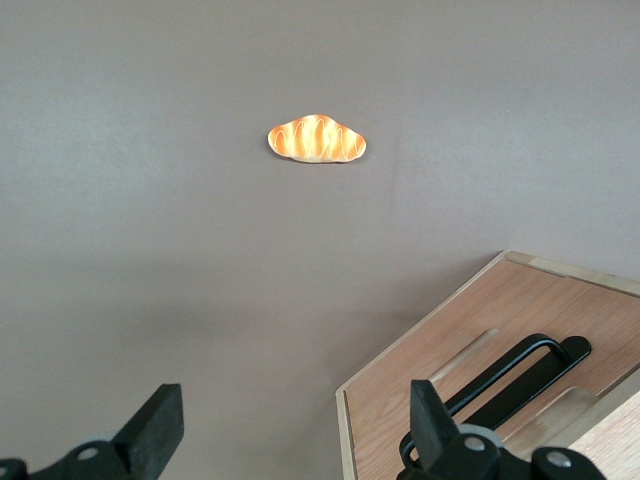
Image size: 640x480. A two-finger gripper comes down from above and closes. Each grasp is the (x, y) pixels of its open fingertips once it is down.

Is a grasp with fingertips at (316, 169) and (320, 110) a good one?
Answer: Yes

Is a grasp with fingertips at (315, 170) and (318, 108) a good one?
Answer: Yes

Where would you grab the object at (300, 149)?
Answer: [[317, 110], [317, 169]]

